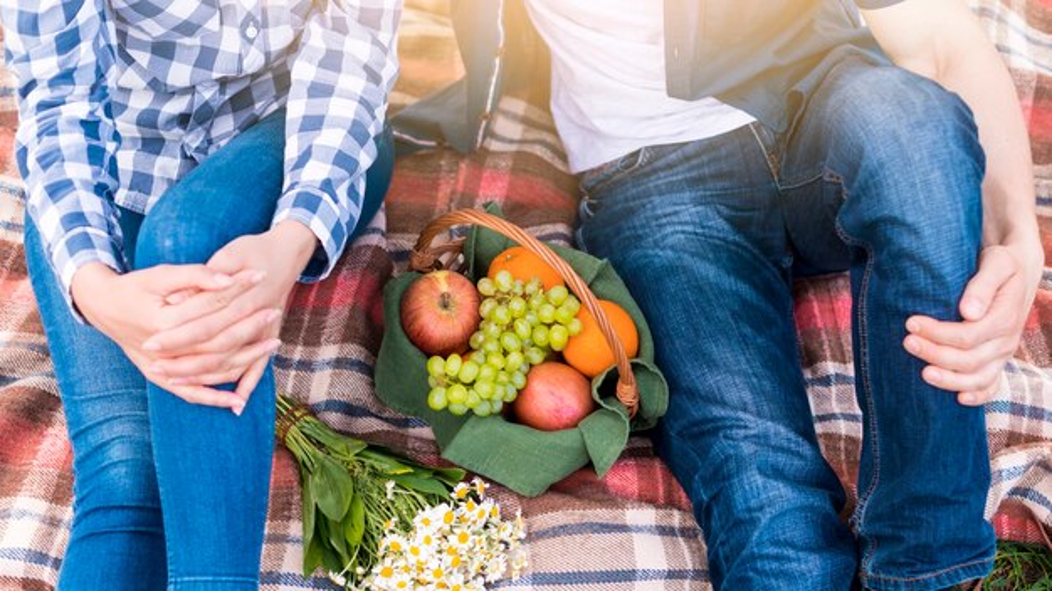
Estimate how far from the lens the wicker basket at (499, 435) is. [feet] -> I'd say 4.2 ft.
Roughly how far is the orange at (595, 343) from the green grape bunch at (503, 345) in the actual scene? [feet] -> About 0.3 ft, straight-line.
How much distance separates the camera from the basket handle at (552, 259)? [feet] -> 4.0 ft or so.
What does the green grape bunch at (503, 345) measure across? [feet] -> 0.3 ft or so.
the orange at (595, 343), width
[feet] -> Around 0.2 ft, I'd say.
